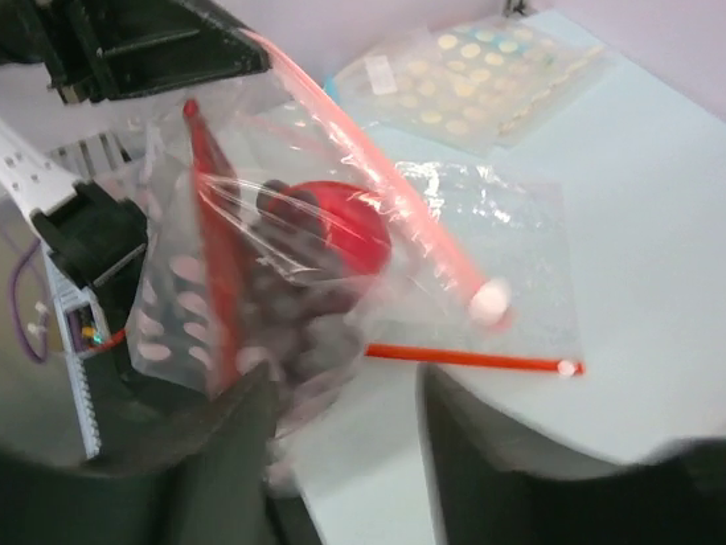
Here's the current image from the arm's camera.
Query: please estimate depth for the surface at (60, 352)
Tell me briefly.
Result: 53.6cm from the camera.
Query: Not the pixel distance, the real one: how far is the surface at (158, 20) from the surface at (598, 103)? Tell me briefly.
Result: Just about 64.5cm.
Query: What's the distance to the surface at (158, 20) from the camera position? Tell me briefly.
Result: The camera is 24.8cm from the surface at (158, 20).
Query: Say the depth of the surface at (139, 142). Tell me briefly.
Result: The surface at (139, 142) sits about 69.4cm away.
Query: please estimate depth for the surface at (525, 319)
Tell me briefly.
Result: 50.2cm, roughly.
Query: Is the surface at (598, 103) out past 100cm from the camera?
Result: Nope
